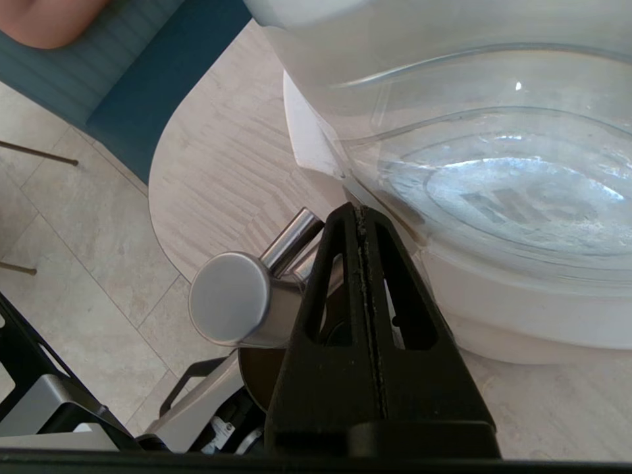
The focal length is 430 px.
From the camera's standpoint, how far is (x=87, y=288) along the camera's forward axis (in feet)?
5.089

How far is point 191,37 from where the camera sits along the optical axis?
1.018m

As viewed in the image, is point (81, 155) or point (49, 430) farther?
point (81, 155)

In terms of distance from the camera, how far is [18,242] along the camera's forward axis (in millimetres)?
1782

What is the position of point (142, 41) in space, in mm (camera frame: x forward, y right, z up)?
(1076, -442, 497)

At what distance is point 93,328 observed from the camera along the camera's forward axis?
1.487m

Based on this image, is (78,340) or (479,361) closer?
(479,361)

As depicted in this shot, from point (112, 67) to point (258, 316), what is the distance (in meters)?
1.152

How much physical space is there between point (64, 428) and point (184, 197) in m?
0.312

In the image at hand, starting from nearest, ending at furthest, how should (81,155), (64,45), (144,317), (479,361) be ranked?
(479,361) → (64,45) → (144,317) → (81,155)

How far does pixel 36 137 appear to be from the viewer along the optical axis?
1.940 m

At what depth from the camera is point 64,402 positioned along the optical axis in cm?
50.5

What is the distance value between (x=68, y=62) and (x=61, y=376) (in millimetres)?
780

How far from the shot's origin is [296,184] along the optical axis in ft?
1.365

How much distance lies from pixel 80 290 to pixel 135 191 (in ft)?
1.374

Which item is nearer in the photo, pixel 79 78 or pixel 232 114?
pixel 232 114

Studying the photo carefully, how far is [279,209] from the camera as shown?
41.4cm

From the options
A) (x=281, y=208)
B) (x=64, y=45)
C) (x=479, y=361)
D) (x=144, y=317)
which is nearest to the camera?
(x=479, y=361)

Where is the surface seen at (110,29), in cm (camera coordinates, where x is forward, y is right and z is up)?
(101.0, -49.1, 49.7)

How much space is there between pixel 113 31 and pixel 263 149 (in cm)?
82.4

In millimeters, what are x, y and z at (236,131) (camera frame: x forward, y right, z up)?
(463, -87, 115)

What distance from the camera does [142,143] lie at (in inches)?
38.28

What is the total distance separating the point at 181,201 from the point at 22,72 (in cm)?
76.8
